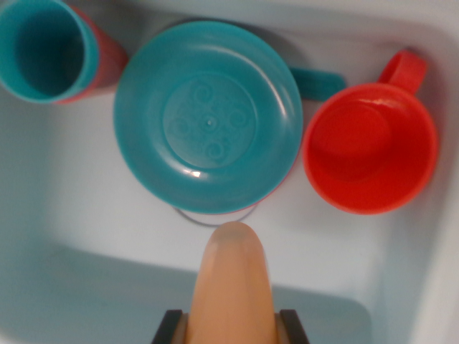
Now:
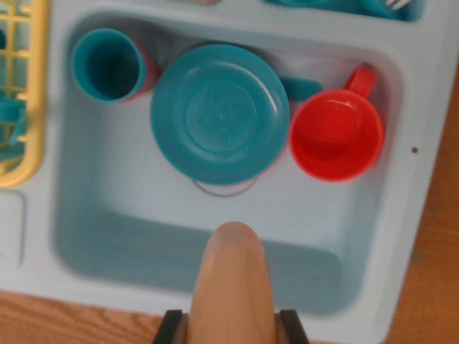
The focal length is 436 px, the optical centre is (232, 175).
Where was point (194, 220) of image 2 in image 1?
[180, 256]
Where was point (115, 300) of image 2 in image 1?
out of view
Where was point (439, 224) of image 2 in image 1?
out of view
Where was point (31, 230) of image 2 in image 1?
out of view
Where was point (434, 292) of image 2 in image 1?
out of view
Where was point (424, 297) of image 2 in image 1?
out of view
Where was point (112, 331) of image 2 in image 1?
out of view
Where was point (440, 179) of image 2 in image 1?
out of view
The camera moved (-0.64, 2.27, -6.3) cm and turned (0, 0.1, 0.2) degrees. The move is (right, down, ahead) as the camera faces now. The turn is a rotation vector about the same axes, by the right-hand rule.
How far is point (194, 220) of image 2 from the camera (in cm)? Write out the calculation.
Same point in image 1: (180, 256)
Lens distortion: small
With the camera's turn undone = (180, 256) rotated by (0, -0.1, -0.2) degrees = (180, 256)
Disparity in y = 256 - 220 = 36 px
Pixels from centre = 256 - 175 = 81 px
Depth = (focal length · move down - pixels from centre · move ahead) / disparity = (436 · 2.27 - 81 · (-6.3)) / 36 = (989.72 - (-510.3)) / 36 = 1500.02 / 36 = 41.7 cm
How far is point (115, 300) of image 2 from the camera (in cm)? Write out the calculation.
Same point in image 1: out of view, so can't triangulate
Depth by eye ≈ 35.4 cm
